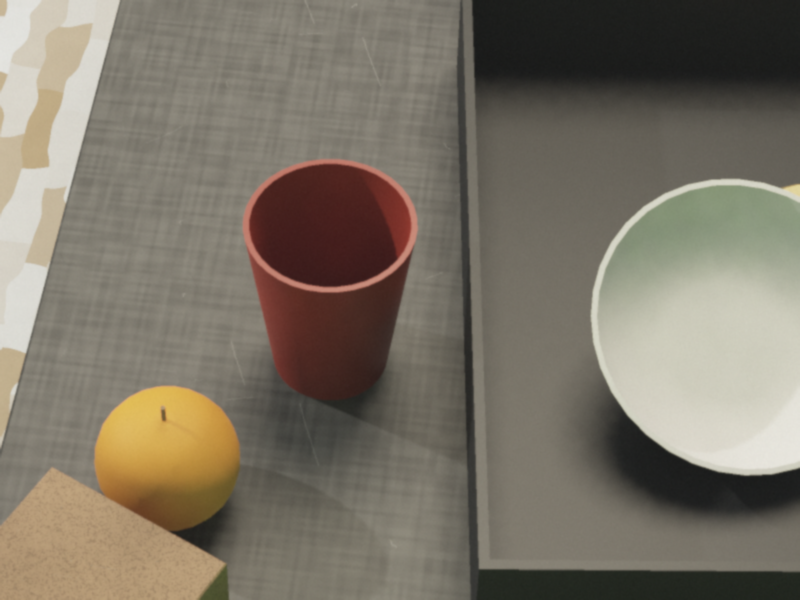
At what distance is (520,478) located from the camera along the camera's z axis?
124.0cm

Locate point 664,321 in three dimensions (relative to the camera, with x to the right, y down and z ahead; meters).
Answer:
(0.140, 0.011, 1.265)

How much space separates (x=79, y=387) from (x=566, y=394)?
0.260 m

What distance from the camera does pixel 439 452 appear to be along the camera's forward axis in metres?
1.252

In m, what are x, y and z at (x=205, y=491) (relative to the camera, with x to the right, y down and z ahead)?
(-0.096, 0.094, 1.180)

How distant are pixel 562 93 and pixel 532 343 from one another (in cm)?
18.8

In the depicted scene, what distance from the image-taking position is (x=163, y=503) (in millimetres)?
1175

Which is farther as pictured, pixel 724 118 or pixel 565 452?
pixel 724 118

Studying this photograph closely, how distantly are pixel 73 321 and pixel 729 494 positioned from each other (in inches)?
14.38

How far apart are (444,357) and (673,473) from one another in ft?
0.461

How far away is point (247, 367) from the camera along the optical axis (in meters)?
1.285

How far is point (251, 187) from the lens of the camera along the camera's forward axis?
53.73 inches

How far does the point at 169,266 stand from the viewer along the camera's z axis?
1327mm

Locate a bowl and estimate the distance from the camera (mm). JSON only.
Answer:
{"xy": [707, 324], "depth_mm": 1268}

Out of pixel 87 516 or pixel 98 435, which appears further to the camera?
pixel 98 435

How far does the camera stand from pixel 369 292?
1.189 m

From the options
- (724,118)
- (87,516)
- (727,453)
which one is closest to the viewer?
(87,516)

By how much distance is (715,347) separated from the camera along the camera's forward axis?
4.151 ft
